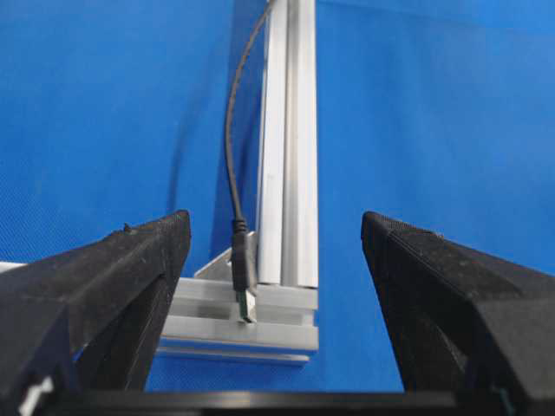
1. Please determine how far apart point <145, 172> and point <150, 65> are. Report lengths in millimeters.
85
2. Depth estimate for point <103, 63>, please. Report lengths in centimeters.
35.1
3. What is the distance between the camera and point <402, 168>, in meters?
0.350
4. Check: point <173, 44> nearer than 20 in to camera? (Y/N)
Y
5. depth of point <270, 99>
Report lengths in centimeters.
32.7
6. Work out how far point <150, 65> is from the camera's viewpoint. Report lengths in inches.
14.1
